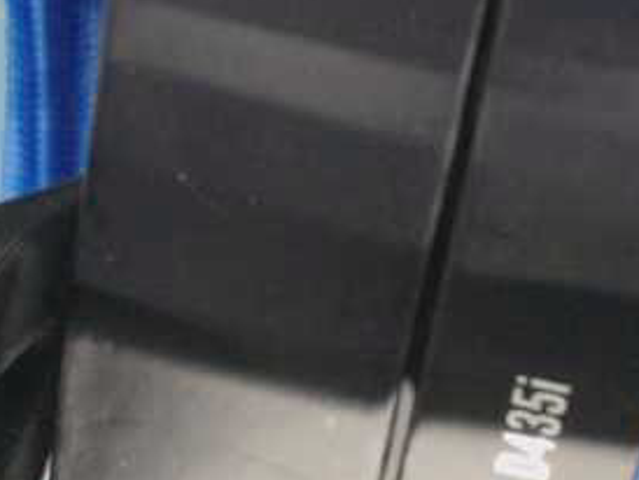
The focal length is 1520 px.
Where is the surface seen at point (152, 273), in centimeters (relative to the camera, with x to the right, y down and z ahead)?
(-1.5, 0.3, 13.2)

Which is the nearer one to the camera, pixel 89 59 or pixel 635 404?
pixel 635 404

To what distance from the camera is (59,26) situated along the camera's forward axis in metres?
0.200

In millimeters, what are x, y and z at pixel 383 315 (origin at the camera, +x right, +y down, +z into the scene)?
(5, 6, 130)

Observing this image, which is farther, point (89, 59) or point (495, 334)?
point (89, 59)

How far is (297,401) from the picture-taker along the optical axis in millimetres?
135

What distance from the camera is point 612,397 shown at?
13.0 cm

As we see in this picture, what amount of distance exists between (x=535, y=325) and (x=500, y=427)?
0.011m

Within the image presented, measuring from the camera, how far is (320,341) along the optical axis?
0.132 m

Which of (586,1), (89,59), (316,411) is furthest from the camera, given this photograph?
(89,59)

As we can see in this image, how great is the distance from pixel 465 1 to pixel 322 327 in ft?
0.105

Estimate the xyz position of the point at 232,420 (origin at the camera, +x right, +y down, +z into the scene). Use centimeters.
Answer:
(-0.8, 1.6, 13.7)

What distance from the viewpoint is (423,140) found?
0.402ft

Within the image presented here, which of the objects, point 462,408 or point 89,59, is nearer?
point 462,408

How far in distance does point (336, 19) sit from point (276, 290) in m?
0.025

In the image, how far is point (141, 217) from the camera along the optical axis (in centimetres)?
13.0

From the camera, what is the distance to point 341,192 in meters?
0.126

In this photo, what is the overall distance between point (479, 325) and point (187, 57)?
3.4cm

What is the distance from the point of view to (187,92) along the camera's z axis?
12.4cm

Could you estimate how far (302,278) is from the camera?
0.426 ft

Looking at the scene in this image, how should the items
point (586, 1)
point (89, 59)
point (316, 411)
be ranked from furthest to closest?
point (89, 59) → point (316, 411) → point (586, 1)

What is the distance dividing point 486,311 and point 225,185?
25mm
